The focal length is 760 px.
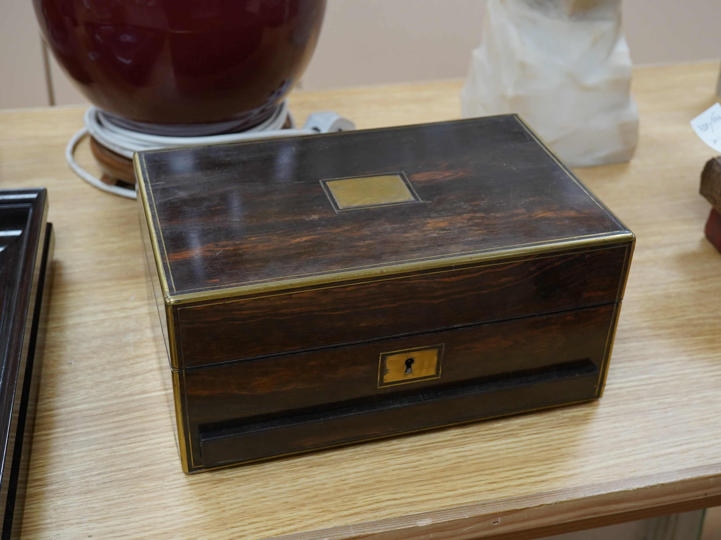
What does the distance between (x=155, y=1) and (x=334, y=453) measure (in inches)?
14.6

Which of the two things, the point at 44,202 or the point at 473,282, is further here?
the point at 44,202

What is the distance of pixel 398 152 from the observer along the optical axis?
0.60 meters

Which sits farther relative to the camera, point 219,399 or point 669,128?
point 669,128

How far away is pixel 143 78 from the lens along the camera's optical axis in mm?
645

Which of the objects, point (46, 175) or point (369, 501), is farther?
point (46, 175)

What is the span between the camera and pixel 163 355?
1.87 feet

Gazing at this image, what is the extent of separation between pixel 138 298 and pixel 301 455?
0.22m

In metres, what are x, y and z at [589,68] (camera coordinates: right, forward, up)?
(0.23, 0.76, 0.20)

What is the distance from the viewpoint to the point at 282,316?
0.46 metres

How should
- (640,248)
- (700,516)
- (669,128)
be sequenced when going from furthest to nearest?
(669,128)
(640,248)
(700,516)

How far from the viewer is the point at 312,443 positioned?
514 mm

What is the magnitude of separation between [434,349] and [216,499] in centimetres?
17

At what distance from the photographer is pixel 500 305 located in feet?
1.63

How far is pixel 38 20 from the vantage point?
2.18 feet

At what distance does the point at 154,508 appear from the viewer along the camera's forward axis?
484 mm

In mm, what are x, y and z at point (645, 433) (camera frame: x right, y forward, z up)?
(204, 542, -117)

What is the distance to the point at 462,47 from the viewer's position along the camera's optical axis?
4.98 feet

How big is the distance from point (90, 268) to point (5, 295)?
0.36 feet

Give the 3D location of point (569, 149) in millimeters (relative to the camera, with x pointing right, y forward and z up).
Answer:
(222, 806, 129)

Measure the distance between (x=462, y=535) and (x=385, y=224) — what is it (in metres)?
0.21

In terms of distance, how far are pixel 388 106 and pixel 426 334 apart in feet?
1.63

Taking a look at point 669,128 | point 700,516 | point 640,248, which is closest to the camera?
point 700,516
